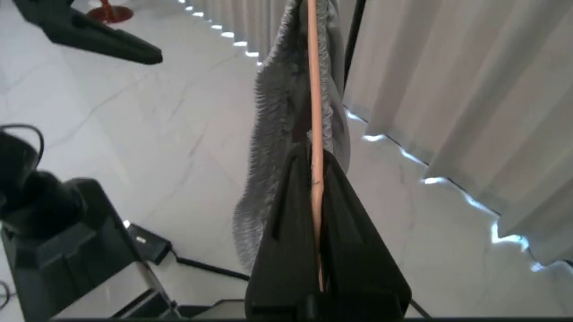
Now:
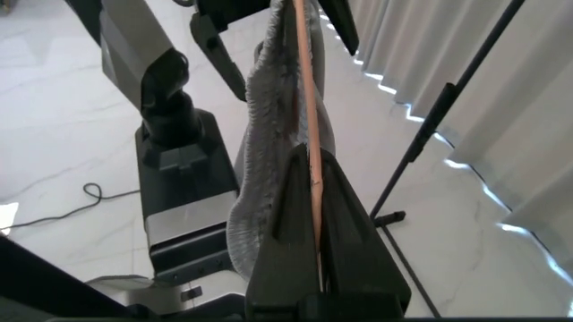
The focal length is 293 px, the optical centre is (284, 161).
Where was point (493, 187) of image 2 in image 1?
[408, 148]
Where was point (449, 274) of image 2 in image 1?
[394, 240]
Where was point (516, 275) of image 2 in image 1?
[446, 220]
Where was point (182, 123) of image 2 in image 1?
[52, 207]
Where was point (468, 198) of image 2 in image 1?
[391, 164]
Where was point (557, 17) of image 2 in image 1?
out of view
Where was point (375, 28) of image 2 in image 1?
[266, 28]
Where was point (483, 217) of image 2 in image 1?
[408, 178]
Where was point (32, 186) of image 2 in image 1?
out of view
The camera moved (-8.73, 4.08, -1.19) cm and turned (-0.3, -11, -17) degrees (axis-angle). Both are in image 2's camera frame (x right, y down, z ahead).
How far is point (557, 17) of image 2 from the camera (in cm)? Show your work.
Match in image 1: out of view, so can't triangulate
Depth ≈ 108.3 cm
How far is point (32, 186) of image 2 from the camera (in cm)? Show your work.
Match in image 1: out of view, so can't triangulate
Depth ≈ 137.4 cm
